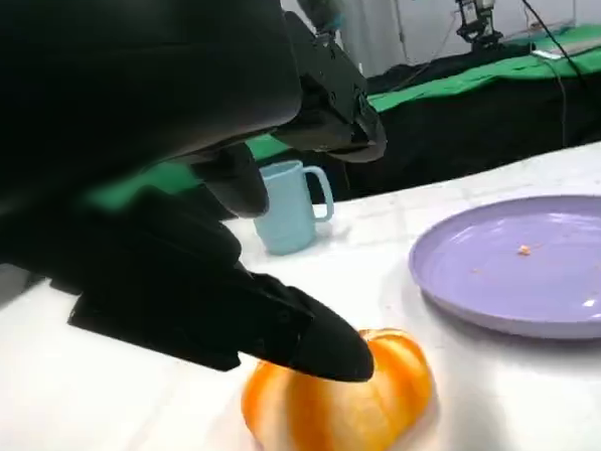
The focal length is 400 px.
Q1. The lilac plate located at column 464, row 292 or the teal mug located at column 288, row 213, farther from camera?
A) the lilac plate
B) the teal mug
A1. B

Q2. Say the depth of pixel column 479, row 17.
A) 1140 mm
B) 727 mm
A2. A

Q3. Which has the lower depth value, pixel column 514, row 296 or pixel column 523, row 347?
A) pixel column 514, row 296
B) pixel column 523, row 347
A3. B

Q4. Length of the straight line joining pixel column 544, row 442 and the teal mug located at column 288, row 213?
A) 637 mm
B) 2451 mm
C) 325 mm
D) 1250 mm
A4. C

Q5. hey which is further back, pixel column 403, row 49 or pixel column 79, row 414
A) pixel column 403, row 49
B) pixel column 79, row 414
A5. A

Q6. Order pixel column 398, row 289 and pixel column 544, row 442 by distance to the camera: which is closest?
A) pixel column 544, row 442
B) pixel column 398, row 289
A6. A

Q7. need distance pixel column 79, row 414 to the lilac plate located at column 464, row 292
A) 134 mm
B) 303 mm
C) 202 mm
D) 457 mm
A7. B

